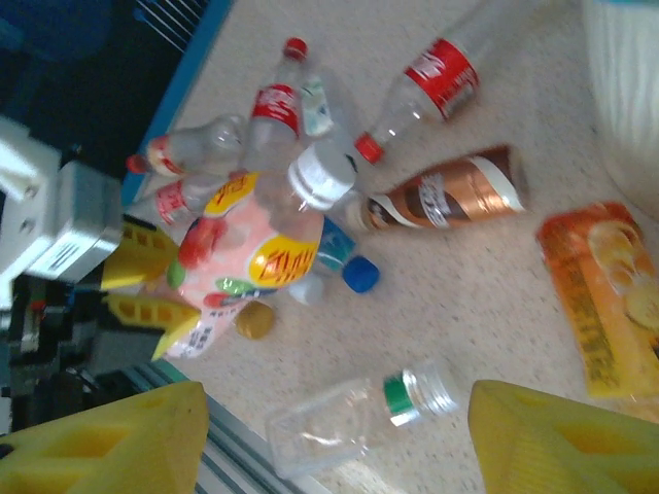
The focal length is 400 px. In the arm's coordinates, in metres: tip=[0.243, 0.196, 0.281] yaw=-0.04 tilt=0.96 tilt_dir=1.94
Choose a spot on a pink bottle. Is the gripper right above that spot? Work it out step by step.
Pink bottle: pixel (247, 237)
Going straight down, the gripper lands at: (512, 410)
Error right in the picture ≈ -0.085 m
Error up in the picture ≈ 0.085 m
Picture right, in the arm's axes = (cos(yaw), sin(yaw)) = (cos(-0.04), sin(-0.04)) = (0.999, -0.040)
Picture up, in the arm's axes = (-sin(yaw), cos(yaw)) = (0.040, 0.999)
Move = error right × picture right + error up × picture up = -0.085 × (0.999, -0.040) + 0.085 × (0.040, 0.999) = (-0.082, 0.088) m
New position = tip + move = (0.243, 0.196) + (-0.082, 0.088) = (0.161, 0.284) m
Distance to move = √((-0.082)² + 0.088²) = 0.120 m
Lined up (within 0.02 m)? 0.120 ≥ 0.02, so no
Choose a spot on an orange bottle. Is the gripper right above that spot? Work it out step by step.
Orange bottle: pixel (602, 293)
Going straight down, the gripper lands at: (512, 410)
Error right in the picture ≈ 0.072 m
Error up in the picture ≈ 0.066 m
Picture right, in the arm's axes = (cos(yaw), sin(yaw)) = (cos(-0.04), sin(-0.04)) = (0.999, -0.040)
Picture up, in the arm's axes = (-sin(yaw), cos(yaw)) = (0.040, 0.999)
Move = error right × picture right + error up × picture up = 0.072 × (0.999, -0.040) + 0.066 × (0.040, 0.999) = (0.075, 0.063) m
New position = tip + move = (0.243, 0.196) + (0.075, 0.063) = (0.318, 0.259) m
Distance to move = √(0.075² + 0.063²) = 0.098 m
Lined up (within 0.02 m)? 0.098 ≥ 0.02, so no
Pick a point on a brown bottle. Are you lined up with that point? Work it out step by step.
Brown bottle: pixel (443, 196)
Going straight down, the gripper lands at: (512, 410)
Error right in the picture ≈ -0.018 m
Error up in the picture ≈ 0.163 m
Picture right, in the arm's axes = (cos(yaw), sin(yaw)) = (cos(-0.04), sin(-0.04)) = (0.999, -0.040)
Picture up, in the arm's axes = (-sin(yaw), cos(yaw)) = (0.040, 0.999)
Move = error right × picture right + error up × picture up = -0.018 × (0.999, -0.040) + 0.163 × (0.040, 0.999) = (-0.011, 0.164) m
New position = tip + move = (0.243, 0.196) + (-0.011, 0.164) = (0.232, 0.360) m
Distance to move = √((-0.011)² + 0.164²) = 0.164 m
Lined up (within 0.02 m)? 0.164 ≥ 0.02, so no
